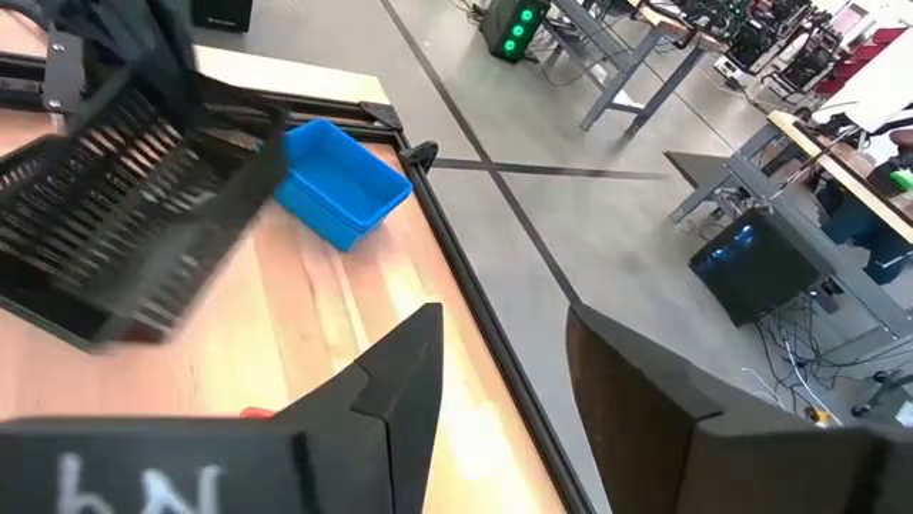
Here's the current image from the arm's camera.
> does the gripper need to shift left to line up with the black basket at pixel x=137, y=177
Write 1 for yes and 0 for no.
1
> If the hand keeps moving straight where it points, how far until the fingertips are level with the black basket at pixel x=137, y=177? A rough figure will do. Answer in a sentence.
The forward offset of the black basket at pixel x=137, y=177 from the gripper's fingertips along the gripper's pointing direction is 18 cm.
